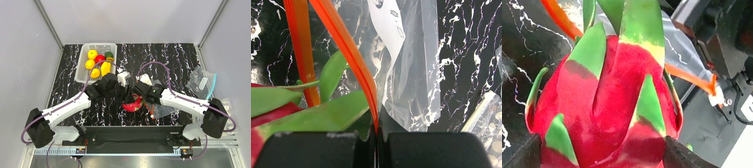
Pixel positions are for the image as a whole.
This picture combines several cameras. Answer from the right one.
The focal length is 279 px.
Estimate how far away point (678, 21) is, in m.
0.107
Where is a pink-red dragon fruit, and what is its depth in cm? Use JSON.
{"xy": [605, 147], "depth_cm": 13.8}
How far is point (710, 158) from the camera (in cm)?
41.6
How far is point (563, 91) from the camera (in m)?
0.146
